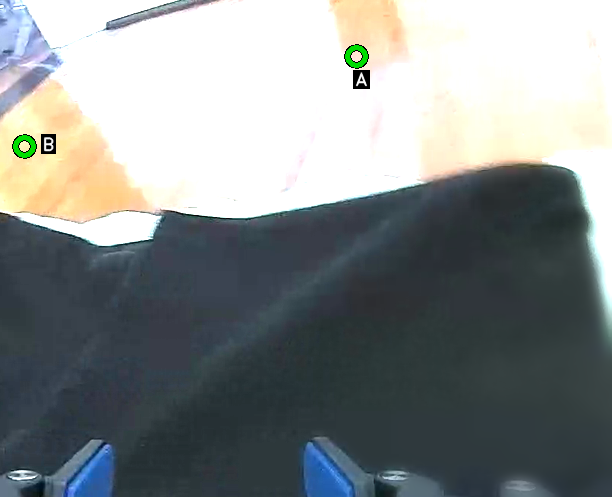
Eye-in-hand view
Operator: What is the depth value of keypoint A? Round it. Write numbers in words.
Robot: seventy-five centimetres
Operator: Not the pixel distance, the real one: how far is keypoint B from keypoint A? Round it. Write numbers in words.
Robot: sixty-four centimetres
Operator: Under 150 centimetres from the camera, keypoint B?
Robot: yep
